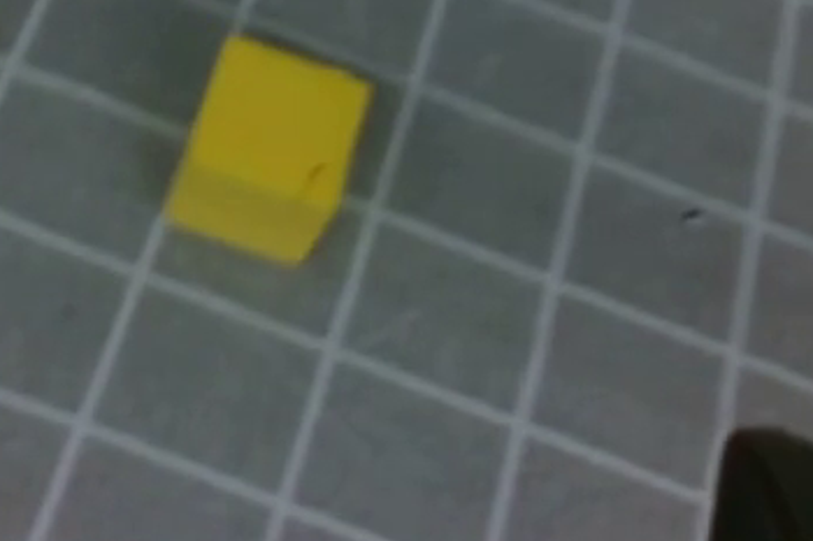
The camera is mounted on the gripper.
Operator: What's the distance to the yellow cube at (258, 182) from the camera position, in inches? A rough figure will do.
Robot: Approximately 12 inches.
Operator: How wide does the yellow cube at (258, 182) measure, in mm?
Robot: Approximately 35 millimeters.
